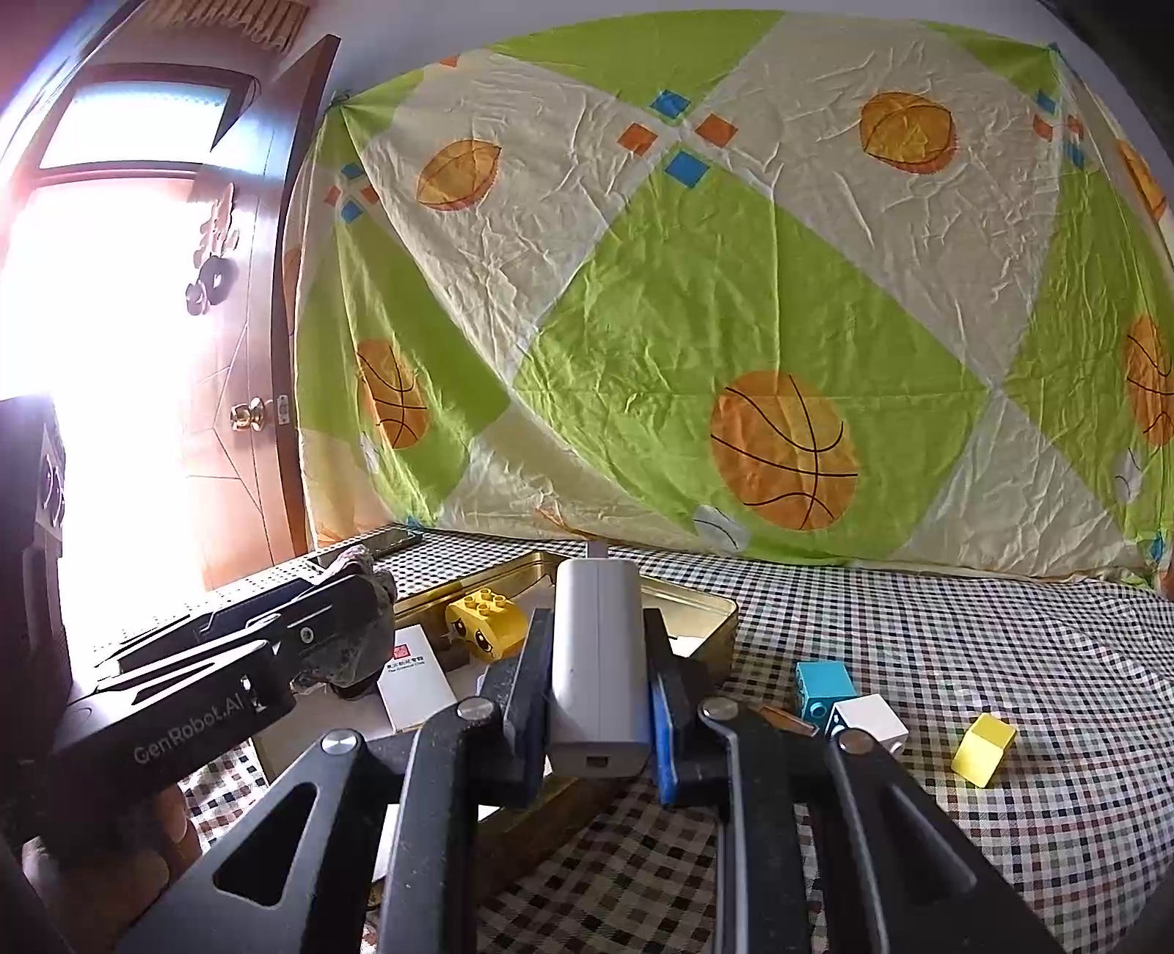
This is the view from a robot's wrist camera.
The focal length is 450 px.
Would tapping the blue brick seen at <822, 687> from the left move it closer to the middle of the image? No
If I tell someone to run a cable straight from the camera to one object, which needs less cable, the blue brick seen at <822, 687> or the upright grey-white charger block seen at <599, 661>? The upright grey-white charger block
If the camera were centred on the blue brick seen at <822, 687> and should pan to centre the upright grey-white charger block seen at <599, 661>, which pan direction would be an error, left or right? Right
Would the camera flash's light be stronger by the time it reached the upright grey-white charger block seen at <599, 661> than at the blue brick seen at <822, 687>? Yes
